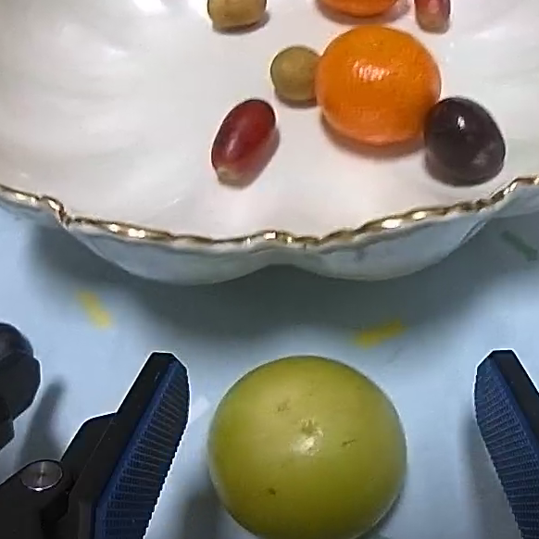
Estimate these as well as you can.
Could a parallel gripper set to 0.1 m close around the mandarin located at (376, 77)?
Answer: Yes
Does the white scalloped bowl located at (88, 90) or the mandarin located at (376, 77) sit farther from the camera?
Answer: The white scalloped bowl
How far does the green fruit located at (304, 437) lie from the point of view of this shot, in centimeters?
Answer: 11.2 cm
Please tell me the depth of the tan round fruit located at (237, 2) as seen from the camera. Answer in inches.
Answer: 9.9 in
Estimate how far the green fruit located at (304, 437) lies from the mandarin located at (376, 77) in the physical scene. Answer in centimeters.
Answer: 12.4 cm
